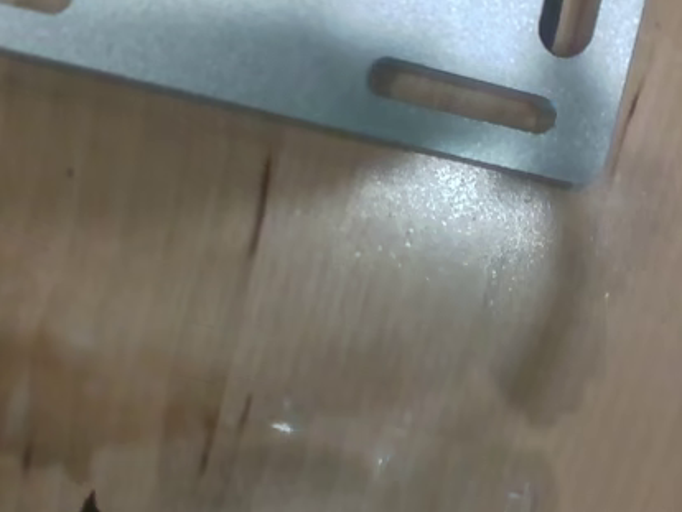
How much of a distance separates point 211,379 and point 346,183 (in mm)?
39

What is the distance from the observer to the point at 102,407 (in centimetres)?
16.5

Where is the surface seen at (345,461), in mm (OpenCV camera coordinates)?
(1, 35, 171)

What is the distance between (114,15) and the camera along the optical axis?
0.155m

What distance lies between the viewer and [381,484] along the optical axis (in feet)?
0.564

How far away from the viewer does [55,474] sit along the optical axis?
0.165m

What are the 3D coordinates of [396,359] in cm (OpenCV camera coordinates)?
(0.9, 1.8, 17.0)

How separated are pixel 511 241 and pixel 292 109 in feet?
0.142

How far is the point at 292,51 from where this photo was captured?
158mm

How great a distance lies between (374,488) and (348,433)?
0.011m

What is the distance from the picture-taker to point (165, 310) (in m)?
0.164

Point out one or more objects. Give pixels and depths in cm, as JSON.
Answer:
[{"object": "silver slotted plate", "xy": [341, 17], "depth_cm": 15.8}]

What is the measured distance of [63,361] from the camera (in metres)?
0.163

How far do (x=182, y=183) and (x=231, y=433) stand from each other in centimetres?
4.2

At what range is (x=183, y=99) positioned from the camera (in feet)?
0.527
